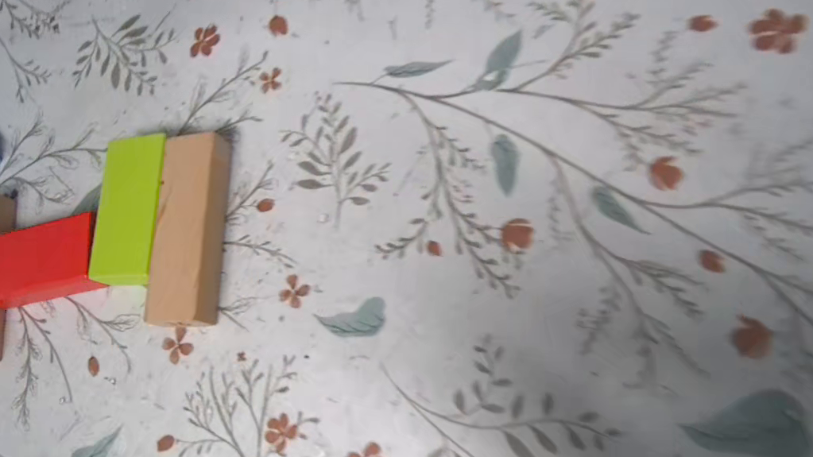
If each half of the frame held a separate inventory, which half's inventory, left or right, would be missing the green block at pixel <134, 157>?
right
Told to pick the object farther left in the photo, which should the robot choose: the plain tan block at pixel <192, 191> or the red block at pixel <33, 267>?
the red block
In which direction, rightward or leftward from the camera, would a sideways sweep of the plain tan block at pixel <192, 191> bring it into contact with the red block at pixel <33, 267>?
leftward
